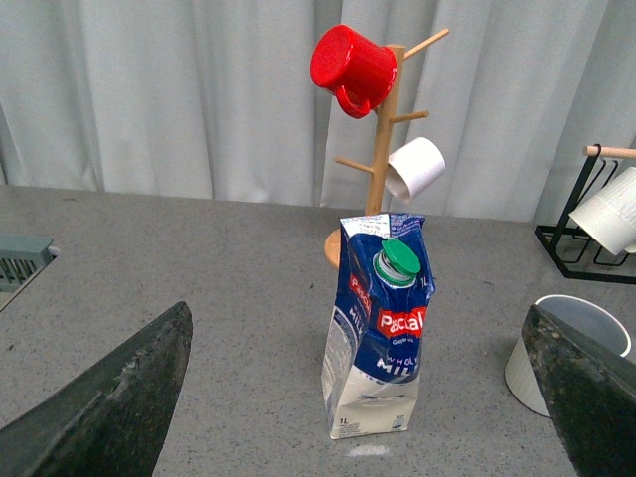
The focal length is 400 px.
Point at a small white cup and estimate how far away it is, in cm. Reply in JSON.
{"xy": [415, 164], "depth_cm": 51.7}
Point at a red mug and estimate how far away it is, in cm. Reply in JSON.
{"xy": [350, 67], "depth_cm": 39.7}
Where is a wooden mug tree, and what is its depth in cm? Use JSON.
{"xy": [388, 118], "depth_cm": 47.7}
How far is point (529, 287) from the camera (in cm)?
56.5
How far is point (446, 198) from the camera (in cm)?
70.8
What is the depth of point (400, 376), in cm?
28.2
